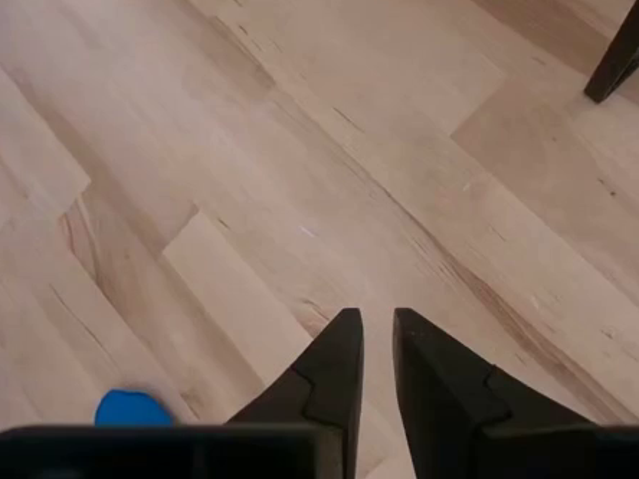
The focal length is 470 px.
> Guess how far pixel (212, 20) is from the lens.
Estimated at 32.2 cm.
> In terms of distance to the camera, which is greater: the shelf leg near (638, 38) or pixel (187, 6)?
Farther: pixel (187, 6)
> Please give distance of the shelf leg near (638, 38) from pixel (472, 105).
Roughly 9.3 cm.
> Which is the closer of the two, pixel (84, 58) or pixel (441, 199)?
Pixel (441, 199), it seems.
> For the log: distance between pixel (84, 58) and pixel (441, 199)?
My estimate is 28.4 cm.
